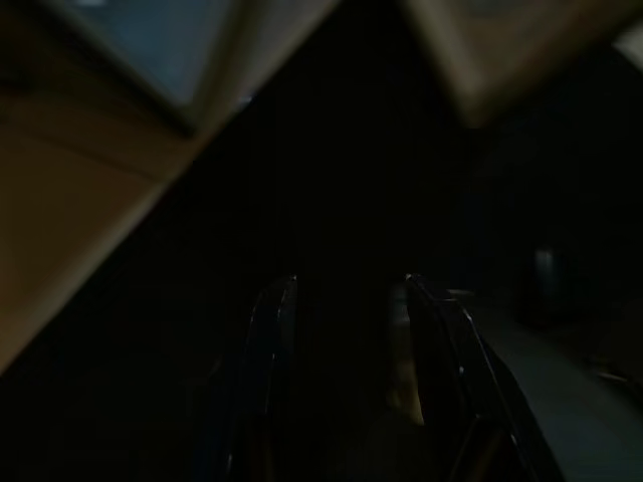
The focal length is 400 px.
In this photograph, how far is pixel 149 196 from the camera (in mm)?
626

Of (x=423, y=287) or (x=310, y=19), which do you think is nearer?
(x=423, y=287)

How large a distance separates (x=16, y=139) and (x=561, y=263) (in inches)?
36.82

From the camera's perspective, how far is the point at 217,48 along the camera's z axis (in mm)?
597

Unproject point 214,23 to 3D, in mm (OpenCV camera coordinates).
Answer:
(-152, -306, 557)

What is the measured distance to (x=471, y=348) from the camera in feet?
0.25

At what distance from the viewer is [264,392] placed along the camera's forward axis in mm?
66

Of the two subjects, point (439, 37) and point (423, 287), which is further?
point (439, 37)

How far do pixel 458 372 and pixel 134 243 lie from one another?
0.64m

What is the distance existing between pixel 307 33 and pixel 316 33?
0.01 m

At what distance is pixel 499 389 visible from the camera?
2.82 inches

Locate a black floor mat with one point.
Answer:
(331, 181)

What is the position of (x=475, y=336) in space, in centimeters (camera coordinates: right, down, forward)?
(3.1, 2.0, 8.1)

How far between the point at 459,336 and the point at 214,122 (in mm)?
615

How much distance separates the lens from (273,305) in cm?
8.7

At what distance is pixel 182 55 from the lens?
541 mm

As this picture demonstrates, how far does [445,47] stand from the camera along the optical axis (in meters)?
0.57
